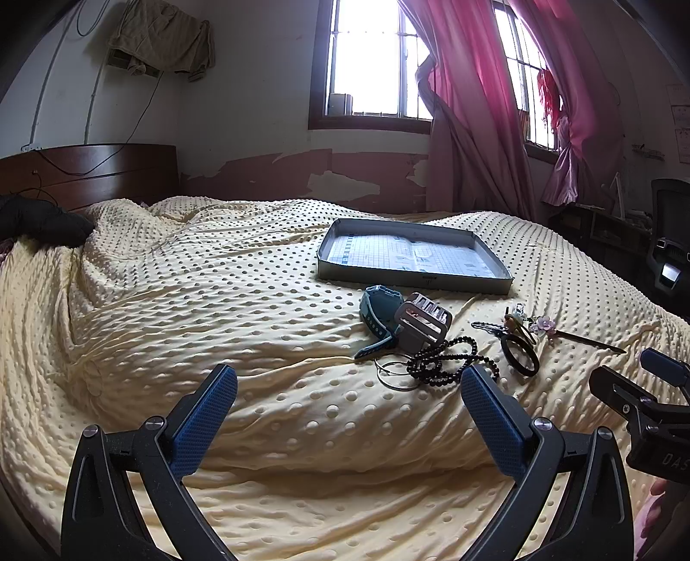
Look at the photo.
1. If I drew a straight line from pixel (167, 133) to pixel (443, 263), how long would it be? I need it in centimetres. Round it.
Roughly 166 cm.
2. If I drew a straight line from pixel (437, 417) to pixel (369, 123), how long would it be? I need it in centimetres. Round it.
Roughly 136 cm.
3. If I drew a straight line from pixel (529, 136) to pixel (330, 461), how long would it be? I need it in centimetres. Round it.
Roughly 177 cm.
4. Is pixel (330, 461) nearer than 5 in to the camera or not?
No.
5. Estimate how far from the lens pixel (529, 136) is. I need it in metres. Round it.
Roughly 1.09 m.
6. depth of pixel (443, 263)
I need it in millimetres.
Roughly 506 mm.
